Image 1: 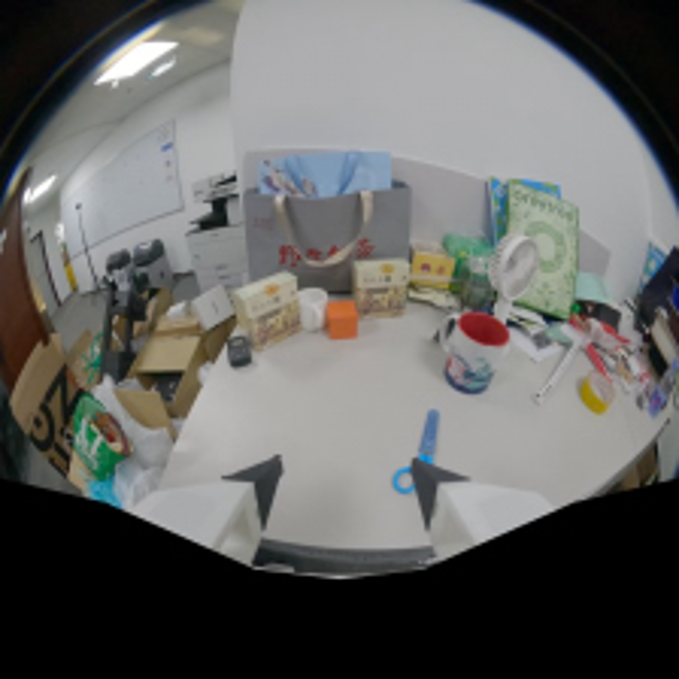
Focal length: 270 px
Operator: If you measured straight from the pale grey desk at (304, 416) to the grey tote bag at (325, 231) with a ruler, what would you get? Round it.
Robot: 32 centimeters
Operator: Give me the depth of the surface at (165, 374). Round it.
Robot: 137 centimeters
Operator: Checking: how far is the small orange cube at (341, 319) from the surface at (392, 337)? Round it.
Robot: 10 centimeters
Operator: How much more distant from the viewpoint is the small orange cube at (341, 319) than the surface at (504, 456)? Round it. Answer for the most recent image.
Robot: 18 centimeters
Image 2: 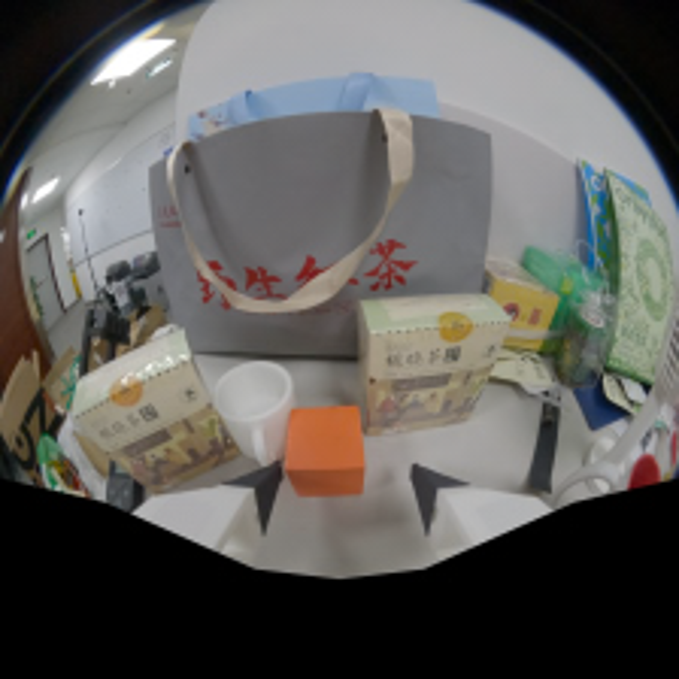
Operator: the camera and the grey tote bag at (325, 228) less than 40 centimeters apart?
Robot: Yes
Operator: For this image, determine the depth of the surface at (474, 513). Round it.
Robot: 7 centimeters
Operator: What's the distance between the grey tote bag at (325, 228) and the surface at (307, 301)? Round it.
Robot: 5 centimeters
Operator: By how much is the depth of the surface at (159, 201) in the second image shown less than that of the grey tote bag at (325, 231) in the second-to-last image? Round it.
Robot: 26 centimeters
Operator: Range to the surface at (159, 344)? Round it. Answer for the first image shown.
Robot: 141 centimeters
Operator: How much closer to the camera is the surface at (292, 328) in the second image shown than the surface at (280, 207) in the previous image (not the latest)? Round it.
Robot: 16 centimeters
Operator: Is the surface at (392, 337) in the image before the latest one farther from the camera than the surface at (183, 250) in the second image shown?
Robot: Yes
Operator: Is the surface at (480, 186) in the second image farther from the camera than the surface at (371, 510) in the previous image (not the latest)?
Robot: No
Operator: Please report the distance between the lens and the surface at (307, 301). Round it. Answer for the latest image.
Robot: 18 centimeters
